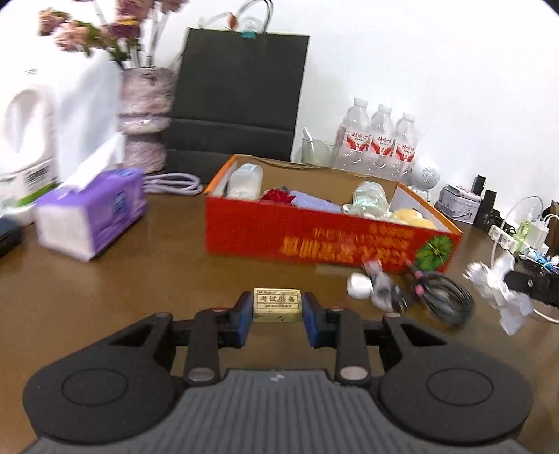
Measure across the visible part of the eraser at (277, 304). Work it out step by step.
True size ≈ 1.9 cm
Edge pixels: (277, 288), (277, 322)
Apparent size = 322 − 288 = 34 px
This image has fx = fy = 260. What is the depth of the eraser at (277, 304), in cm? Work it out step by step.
Depth = focal length × true size ÷ apparent size = 260 × 1.9 ÷ 34 = 14.5 cm
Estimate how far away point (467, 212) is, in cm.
57.0
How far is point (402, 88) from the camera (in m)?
0.508
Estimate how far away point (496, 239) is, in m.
0.494
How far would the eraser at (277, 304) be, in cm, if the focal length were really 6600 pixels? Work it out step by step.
Depth = focal length × true size ÷ apparent size = 6600 × 1.9 ÷ 34 = 368.8 cm
